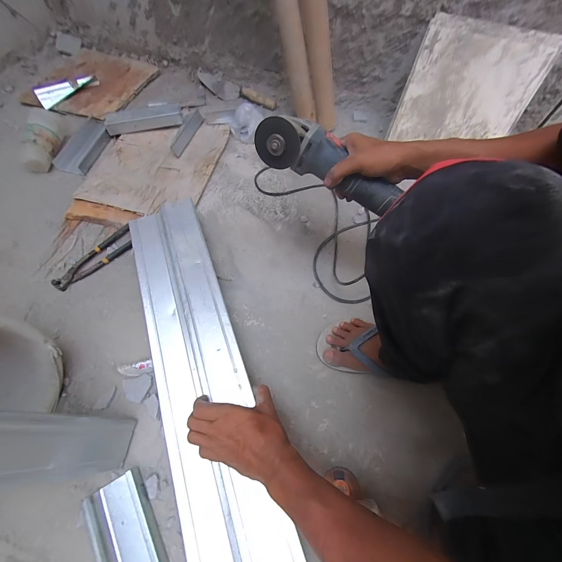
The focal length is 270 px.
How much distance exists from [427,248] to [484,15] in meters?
0.88

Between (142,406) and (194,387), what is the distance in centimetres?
10.6

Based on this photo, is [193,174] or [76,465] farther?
[193,174]

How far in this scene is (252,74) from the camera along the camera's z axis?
3.085 feet

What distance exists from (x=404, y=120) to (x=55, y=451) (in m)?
1.05

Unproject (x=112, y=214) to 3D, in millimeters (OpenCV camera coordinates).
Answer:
(-430, -169, 676)

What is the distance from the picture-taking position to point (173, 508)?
1.430 feet

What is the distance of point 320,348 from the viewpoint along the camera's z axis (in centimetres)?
54.8

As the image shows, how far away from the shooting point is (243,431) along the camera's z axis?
34.9cm

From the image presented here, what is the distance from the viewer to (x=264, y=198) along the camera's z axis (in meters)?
0.73

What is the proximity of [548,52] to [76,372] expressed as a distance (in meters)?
1.29

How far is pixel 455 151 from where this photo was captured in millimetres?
362

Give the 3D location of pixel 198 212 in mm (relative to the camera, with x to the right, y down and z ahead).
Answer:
(-216, -179, 698)

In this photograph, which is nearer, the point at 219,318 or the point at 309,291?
the point at 219,318

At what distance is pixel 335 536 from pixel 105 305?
573mm

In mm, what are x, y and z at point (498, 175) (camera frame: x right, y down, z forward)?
(135, -65, 164)

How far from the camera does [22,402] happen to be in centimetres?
43.8

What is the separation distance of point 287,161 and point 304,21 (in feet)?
2.33

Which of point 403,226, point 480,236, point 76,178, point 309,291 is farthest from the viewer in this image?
point 76,178

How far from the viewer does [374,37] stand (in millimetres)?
752

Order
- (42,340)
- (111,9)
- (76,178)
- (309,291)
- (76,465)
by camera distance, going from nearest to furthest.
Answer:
(76,465), (42,340), (309,291), (76,178), (111,9)

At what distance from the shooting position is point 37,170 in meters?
0.72

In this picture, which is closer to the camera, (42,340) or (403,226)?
(403,226)
